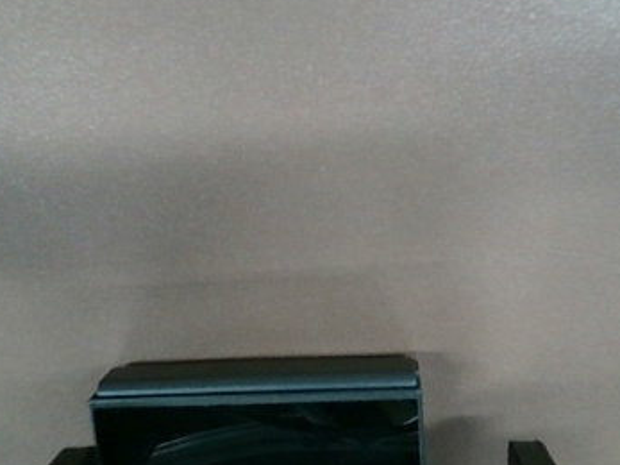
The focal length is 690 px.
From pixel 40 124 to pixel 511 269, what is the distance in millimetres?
111

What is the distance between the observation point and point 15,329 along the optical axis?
0.551 ft

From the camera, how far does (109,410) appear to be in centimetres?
14.7

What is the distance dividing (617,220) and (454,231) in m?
0.04

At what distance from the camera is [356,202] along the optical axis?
0.504 feet

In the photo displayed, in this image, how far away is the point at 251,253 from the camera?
0.16 metres

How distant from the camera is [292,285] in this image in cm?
15.9

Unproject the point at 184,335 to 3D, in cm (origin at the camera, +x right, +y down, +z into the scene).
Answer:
(-2.9, 2.4, 16.4)

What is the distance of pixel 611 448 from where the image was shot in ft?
0.52

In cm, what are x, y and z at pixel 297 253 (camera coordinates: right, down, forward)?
(-0.3, 0.5, 15.7)

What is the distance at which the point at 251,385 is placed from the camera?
146 mm

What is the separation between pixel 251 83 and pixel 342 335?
6.0 cm

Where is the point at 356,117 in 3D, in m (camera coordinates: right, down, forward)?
(0.010, -0.025, 0.150)

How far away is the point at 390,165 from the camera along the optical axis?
151 millimetres

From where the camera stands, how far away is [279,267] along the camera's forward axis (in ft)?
0.52

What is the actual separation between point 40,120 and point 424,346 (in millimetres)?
101
